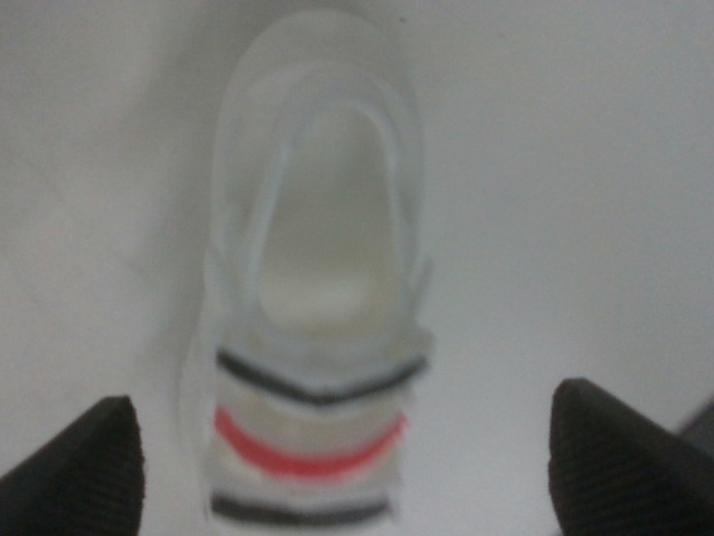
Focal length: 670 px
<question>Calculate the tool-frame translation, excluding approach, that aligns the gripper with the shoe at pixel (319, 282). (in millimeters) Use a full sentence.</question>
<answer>For the TCP to aim directly at the shoe at pixel (319, 282), the required in-plane correction is 7 mm left and 15 mm up.</answer>
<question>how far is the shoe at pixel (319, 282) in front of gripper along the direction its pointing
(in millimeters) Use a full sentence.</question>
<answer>The fingertips would draw level with the shoe at pixel (319, 282) after a forward move of 34 mm.</answer>
